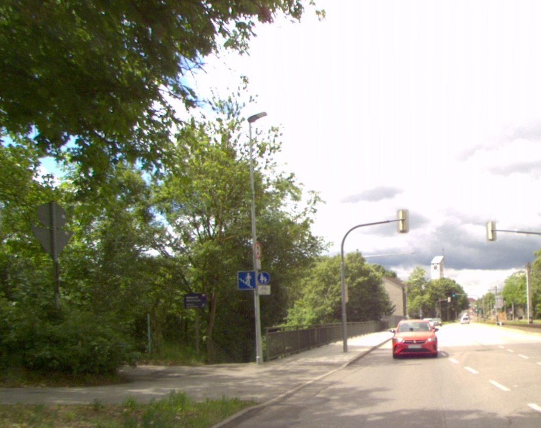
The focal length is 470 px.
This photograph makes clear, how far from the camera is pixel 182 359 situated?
16270 millimetres

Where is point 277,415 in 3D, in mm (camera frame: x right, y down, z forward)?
(97, 3544, 8168)

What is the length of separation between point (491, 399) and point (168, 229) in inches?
621

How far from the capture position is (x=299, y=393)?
10.2m

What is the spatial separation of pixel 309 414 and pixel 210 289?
11.0 metres

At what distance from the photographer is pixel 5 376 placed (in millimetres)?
10871

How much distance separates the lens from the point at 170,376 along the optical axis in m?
13.9

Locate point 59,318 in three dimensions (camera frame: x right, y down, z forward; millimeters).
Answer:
(-4606, 2485, 12232)

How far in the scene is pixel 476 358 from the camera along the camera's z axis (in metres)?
18.2

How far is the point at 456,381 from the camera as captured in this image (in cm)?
1183

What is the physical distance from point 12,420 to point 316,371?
893 centimetres

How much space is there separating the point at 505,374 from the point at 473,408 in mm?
5809

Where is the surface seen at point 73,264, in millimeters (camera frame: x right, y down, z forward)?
(-5908, 1759, 17207)

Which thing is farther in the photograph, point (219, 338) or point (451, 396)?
point (219, 338)

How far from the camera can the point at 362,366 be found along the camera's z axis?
600 inches

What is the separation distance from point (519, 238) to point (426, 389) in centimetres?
1441

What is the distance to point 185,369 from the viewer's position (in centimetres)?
1553

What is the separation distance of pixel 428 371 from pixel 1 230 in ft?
57.4

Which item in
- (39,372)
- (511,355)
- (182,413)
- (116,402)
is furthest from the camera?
(511,355)

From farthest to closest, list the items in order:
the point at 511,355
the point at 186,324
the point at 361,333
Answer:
1. the point at 361,333
2. the point at 186,324
3. the point at 511,355

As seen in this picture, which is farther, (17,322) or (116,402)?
(17,322)

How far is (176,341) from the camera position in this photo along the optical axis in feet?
68.0

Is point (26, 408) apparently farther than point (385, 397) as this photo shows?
No
